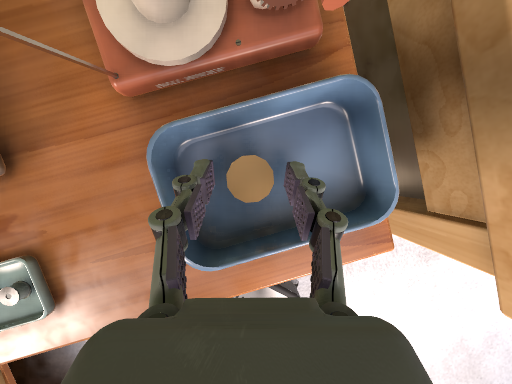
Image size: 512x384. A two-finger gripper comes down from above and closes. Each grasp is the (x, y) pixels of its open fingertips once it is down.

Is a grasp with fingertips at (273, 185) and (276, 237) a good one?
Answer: No

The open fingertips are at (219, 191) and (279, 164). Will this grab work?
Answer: Yes

